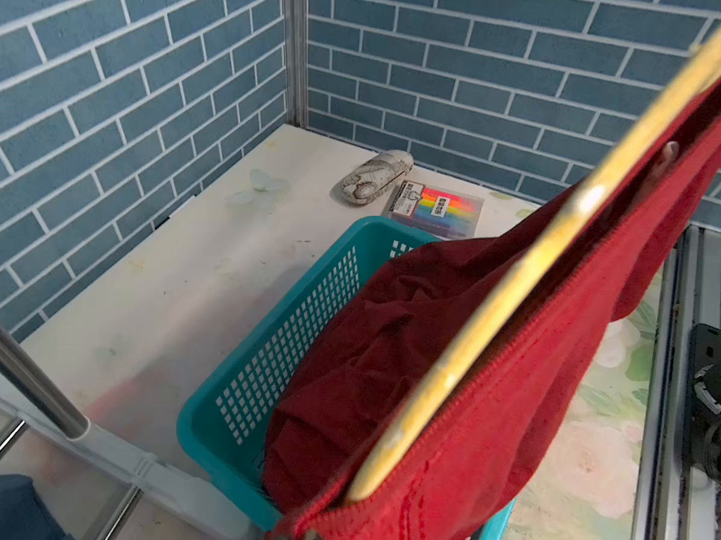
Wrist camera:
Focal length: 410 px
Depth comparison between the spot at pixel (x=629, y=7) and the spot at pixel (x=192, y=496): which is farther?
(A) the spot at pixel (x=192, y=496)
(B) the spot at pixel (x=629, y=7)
(B)
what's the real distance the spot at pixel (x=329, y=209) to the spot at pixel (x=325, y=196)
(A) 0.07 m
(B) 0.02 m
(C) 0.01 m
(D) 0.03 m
(D)
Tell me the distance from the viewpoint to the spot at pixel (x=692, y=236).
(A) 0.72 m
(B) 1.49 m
(A)
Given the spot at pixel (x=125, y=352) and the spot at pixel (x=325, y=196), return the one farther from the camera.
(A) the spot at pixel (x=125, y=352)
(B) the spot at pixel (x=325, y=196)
(B)
